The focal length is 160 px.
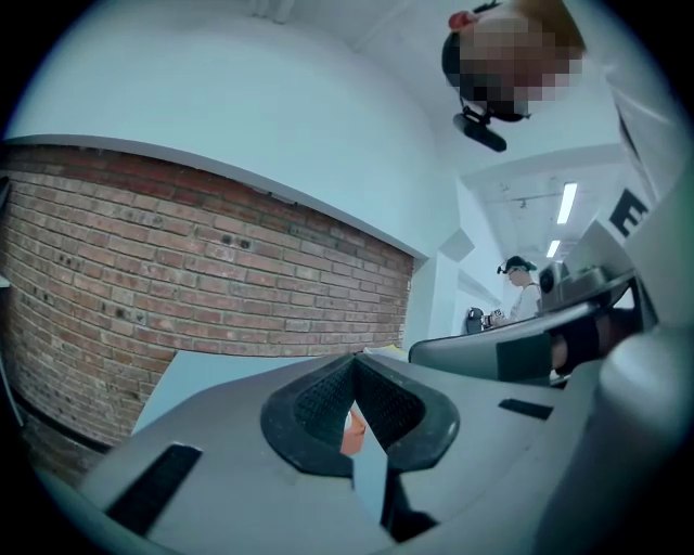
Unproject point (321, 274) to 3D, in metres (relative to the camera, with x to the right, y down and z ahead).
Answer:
(-0.130, -0.003, 0.748)

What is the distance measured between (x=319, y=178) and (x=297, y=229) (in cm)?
23.1

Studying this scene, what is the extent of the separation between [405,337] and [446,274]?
0.544 metres

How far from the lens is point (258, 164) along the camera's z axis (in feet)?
1.484

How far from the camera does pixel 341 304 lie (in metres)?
0.810

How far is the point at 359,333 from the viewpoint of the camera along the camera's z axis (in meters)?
0.878

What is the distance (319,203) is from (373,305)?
61.9 centimetres

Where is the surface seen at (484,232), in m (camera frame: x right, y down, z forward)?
(2.118, -0.679, 2.110)

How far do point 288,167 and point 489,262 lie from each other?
311.6 cm

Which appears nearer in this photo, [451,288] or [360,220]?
[360,220]

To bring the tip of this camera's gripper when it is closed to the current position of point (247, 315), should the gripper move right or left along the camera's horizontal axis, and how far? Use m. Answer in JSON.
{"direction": "left", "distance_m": 0.400}

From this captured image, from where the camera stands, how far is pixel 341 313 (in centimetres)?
81.0

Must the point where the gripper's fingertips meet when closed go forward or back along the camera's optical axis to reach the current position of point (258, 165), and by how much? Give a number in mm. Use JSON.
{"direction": "forward", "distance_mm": 343}

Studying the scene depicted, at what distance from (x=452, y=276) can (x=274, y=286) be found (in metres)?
1.228

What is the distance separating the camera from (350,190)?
0.672 m

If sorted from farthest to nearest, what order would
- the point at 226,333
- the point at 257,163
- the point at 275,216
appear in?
the point at 275,216
the point at 226,333
the point at 257,163

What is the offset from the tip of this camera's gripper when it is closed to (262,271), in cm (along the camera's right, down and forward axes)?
(-34.8, -6.9, 48.9)

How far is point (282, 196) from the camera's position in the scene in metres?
0.629

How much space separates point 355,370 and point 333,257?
2.315 ft

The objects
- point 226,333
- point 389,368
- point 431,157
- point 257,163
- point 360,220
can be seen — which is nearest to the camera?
point 389,368

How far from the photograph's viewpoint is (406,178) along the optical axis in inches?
35.76

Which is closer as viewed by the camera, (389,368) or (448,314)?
(389,368)

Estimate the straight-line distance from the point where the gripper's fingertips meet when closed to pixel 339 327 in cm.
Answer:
72.9

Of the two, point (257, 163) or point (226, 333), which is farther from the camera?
point (226, 333)

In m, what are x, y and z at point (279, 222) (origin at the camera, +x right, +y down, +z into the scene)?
(-0.292, -0.219, 0.631)

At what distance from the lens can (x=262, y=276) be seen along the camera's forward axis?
59.9 centimetres

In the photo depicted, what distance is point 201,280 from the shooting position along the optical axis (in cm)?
46.6
